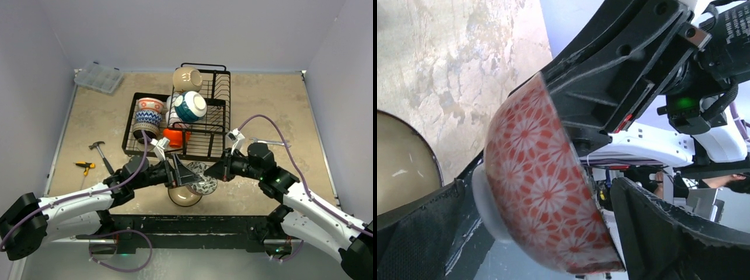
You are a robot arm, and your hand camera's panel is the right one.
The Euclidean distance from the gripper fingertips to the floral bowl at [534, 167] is 5 cm.
